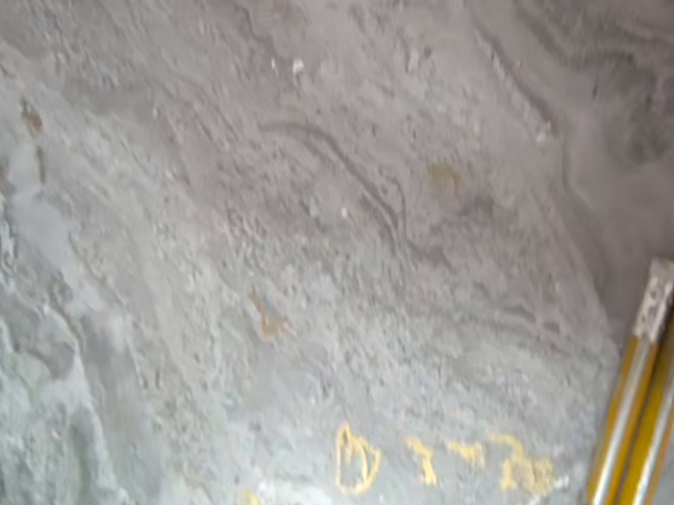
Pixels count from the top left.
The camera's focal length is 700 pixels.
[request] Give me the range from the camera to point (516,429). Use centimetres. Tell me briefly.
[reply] The z-distance from the camera to point (516,429) is 18.0 centimetres.
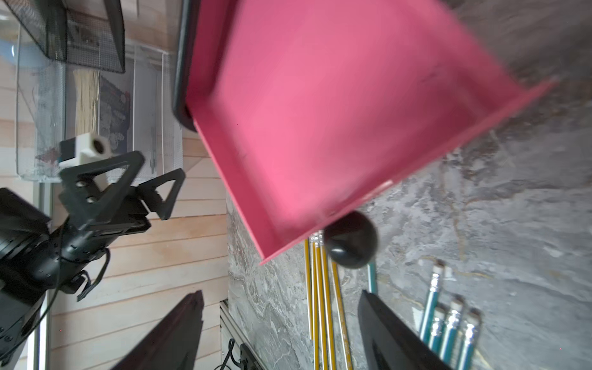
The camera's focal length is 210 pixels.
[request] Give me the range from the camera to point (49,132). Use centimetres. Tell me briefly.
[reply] The z-distance from the camera to point (49,132) is 44.2 centimetres.
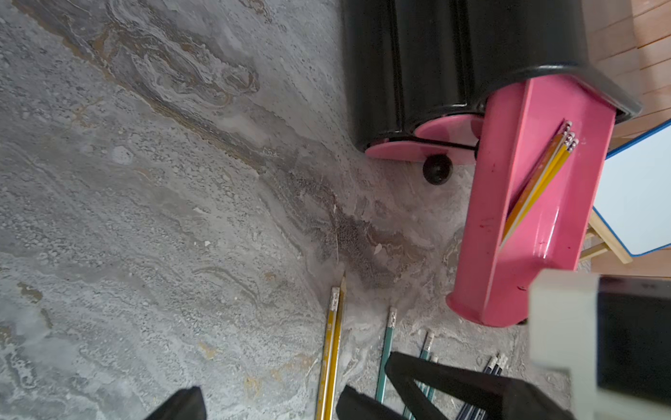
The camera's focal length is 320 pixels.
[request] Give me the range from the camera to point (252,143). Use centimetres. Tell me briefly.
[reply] The z-distance from the camera to point (252,143) is 25.1 centimetres.
